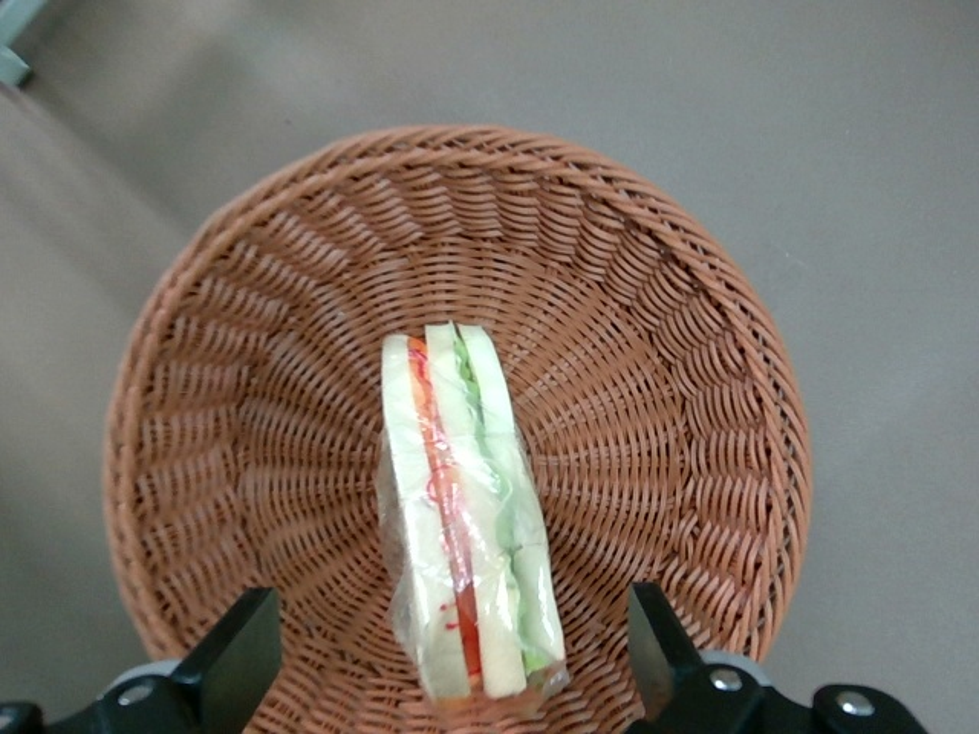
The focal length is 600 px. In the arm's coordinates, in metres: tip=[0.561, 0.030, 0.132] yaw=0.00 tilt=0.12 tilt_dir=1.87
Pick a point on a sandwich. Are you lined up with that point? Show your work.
Sandwich: at (459, 520)
Spot straight below the gripper: (461, 523)
Offset right in the picture ≈ -0.001 m
Offset up in the picture ≈ 0.001 m
Picture right, in the arm's axes = (cos(yaw), sin(yaw)) = (cos(0.00), sin(0.00)) = (1.000, 0.000)
Picture up, in the arm's axes = (-sin(yaw), cos(yaw)) = (0.000, 1.000)
Move = offset right · picture right + offset up · picture up = -0.001 · (1.000, 0.000) + 0.001 · (0.000, 1.000) = (-0.001, 0.001) m
New position = tip + move = (0.561, 0.030) + (-0.001, 0.001) = (0.560, 0.031) m
Length of the move = √((-0.001)² + 0.001²) = 0.001 m
Lined up (within 0.02 m)? 0.001 < 0.02, so yes
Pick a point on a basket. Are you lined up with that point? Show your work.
Basket: at (658, 367)
Spot straight below the gripper: (461, 523)
Offset right in the picture ≈ 0.087 m
Offset up in the picture ≈ 0.049 m
Picture right, in the arm's axes = (cos(yaw), sin(yaw)) = (cos(0.00), sin(0.00)) = (1.000, 0.000)
Picture up, in the arm's axes = (-sin(yaw), cos(yaw)) = (0.000, 1.000)
Move = offset right · picture right + offset up · picture up = 0.087 · (1.000, 0.000) + 0.049 · (0.000, 1.000) = (0.087, 0.049) m
New position = tip + move = (0.561, 0.030) + (0.087, 0.049) = (0.648, 0.079) m
Length of the move = √(0.087² + 0.049²) = 0.100 m
Lined up (within 0.02 m)? 0.100 ≥ 0.02, so no
